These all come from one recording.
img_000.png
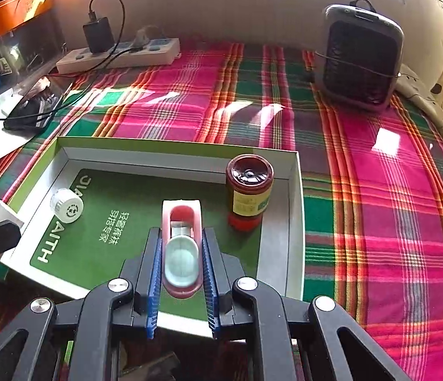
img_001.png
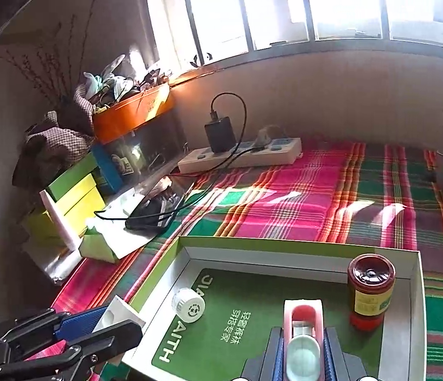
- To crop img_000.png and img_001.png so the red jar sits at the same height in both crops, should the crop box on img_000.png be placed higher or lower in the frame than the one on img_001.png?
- Higher
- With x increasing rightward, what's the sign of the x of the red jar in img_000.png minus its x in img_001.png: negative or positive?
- Negative
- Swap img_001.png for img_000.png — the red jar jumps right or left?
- Left
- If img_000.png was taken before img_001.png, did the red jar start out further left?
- Yes
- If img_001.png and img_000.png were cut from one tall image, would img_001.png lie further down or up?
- Up
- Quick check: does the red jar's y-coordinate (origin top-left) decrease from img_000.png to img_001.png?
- No
